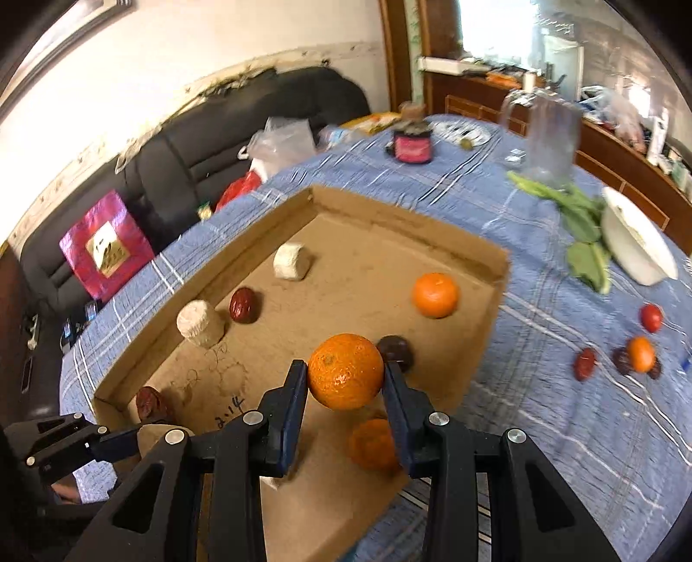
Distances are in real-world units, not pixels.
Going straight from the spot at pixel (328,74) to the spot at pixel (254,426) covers 133.3cm.
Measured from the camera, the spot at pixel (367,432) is 12.6cm away.
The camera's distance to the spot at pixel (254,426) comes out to 7.3cm.
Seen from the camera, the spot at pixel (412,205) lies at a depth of 27.2cm.
